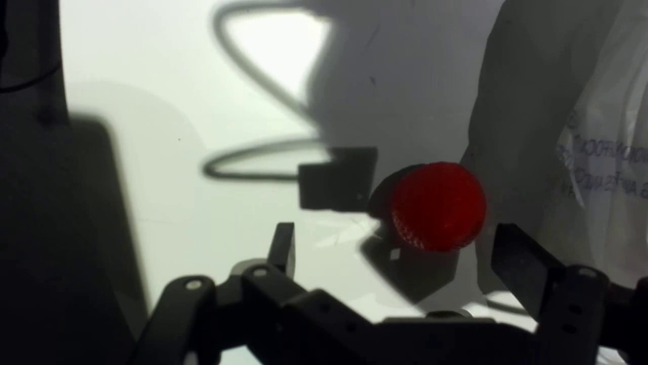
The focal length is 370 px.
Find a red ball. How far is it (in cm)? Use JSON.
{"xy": [437, 198], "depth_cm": 16.9}
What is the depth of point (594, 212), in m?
0.16
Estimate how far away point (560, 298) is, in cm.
9.5
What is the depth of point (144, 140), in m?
0.21
